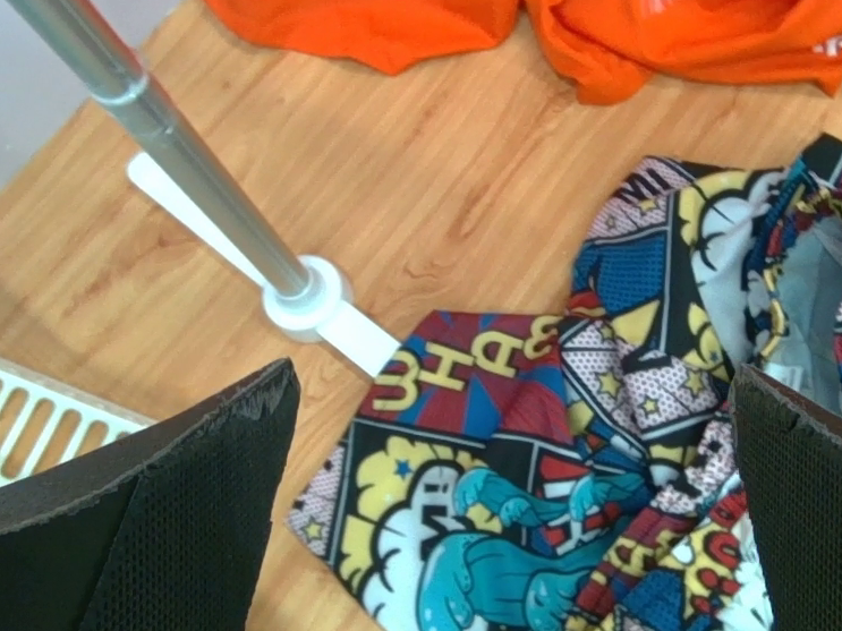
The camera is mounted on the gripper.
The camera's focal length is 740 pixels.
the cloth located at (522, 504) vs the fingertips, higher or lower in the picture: Lower.
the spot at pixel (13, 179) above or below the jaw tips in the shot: Above.
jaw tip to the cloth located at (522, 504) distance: 31.0cm.
